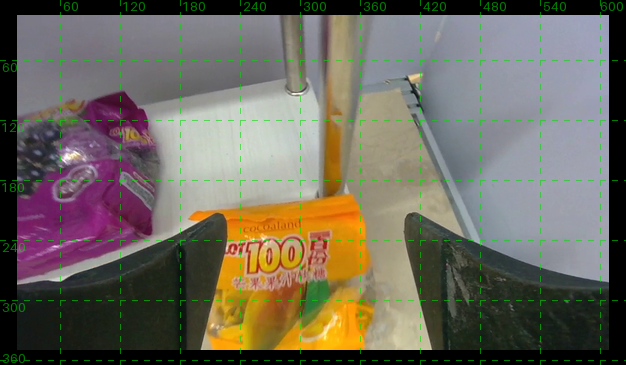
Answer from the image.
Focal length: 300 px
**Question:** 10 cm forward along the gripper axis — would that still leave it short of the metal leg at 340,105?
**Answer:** no

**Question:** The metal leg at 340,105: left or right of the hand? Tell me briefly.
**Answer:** Looks like right.

